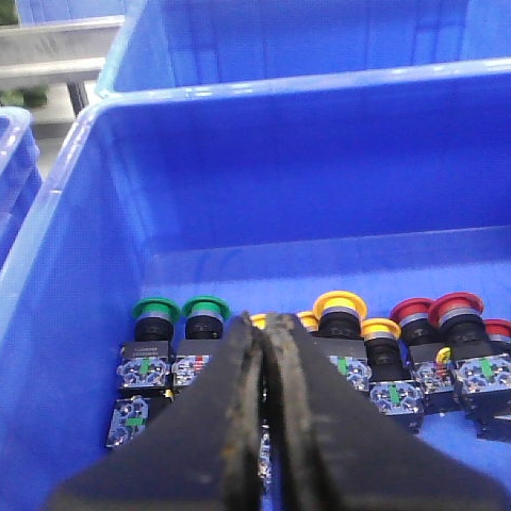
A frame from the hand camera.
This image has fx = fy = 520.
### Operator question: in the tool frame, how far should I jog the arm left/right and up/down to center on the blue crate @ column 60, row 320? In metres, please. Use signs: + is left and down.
0.111, 0.078

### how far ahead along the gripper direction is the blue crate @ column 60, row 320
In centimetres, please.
16.5

